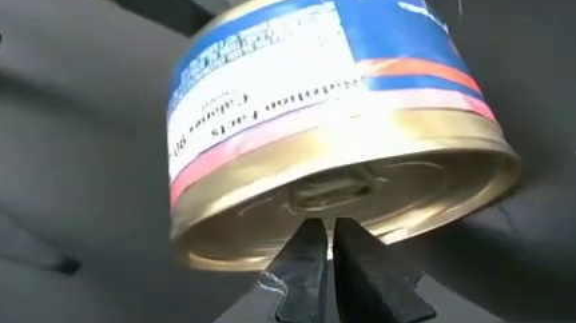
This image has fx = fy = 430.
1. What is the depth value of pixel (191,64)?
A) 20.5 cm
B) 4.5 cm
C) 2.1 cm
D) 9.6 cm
D) 9.6 cm
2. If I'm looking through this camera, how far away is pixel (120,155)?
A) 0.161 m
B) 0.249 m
B) 0.249 m
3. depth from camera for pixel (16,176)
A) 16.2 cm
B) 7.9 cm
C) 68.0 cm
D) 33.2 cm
D) 33.2 cm
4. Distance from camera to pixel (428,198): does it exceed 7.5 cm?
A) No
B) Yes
B) Yes
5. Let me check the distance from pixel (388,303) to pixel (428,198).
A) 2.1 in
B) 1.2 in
A) 2.1 in
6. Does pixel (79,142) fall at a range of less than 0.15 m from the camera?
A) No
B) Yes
A) No
